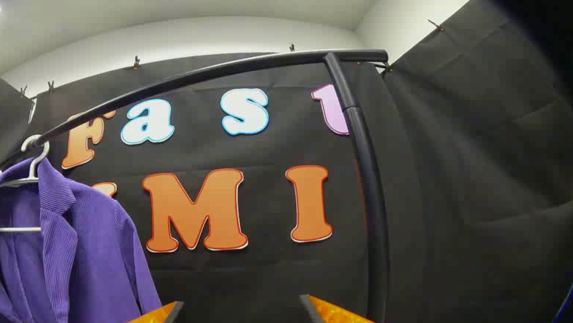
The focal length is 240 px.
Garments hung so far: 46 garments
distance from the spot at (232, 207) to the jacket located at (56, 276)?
0.657 meters

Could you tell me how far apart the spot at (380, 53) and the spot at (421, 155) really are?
0.983 meters

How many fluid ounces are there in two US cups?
There are 16 US fluid ounces in two US cups.

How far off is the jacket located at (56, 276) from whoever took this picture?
0.194 meters

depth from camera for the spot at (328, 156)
0.978 meters

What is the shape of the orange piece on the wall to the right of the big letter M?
It is shaped like a capital letter I with serifs.

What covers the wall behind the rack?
Black cloth or sheeting

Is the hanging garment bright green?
No, it's purple.

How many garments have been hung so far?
So far, 46 garments have been hung.

